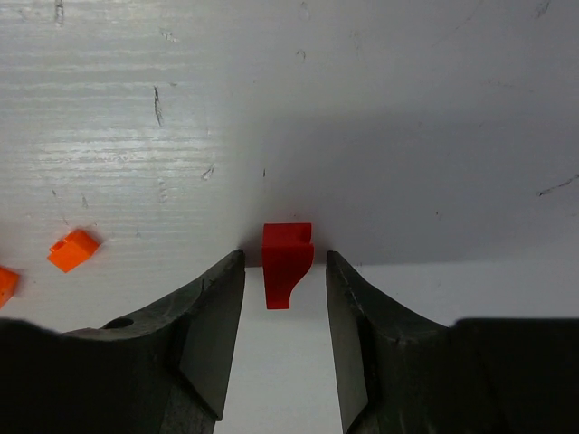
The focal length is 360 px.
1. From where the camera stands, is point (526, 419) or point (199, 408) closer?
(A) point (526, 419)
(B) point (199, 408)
(A) point (526, 419)
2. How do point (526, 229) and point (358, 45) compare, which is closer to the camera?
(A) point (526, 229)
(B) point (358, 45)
(B) point (358, 45)
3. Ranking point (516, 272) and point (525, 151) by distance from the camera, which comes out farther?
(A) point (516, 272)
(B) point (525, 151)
(A) point (516, 272)
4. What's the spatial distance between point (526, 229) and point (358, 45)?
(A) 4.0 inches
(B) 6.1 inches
(A) 4.0 inches
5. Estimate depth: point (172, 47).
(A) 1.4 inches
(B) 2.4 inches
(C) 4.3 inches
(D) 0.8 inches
(C) 4.3 inches
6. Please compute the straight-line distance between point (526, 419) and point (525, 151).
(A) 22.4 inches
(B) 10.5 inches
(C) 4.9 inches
(C) 4.9 inches
